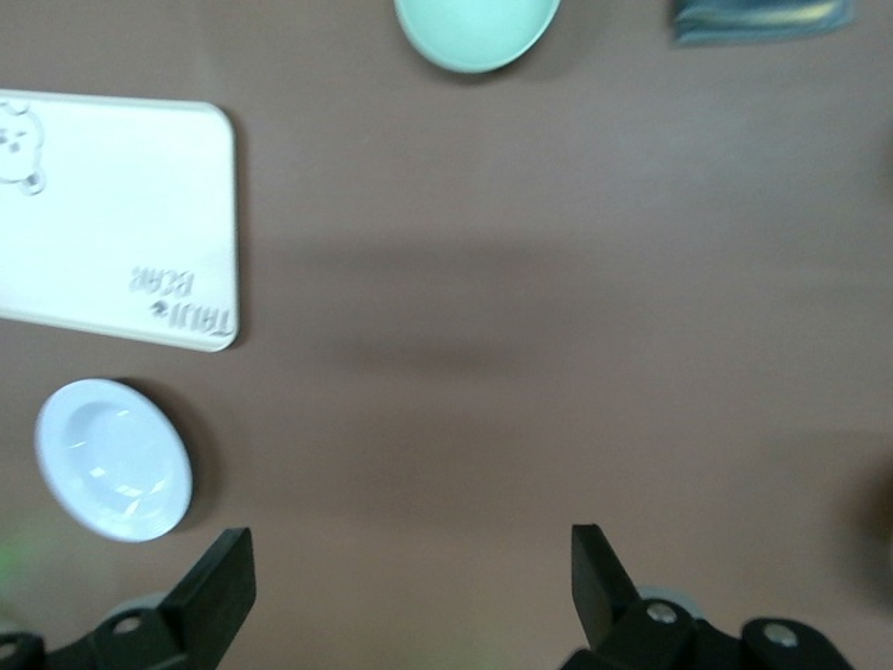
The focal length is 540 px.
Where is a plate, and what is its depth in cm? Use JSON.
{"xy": [110, 461], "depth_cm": 69.9}
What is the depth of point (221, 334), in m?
0.62
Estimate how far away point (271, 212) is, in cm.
57.0
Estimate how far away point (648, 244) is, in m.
0.49
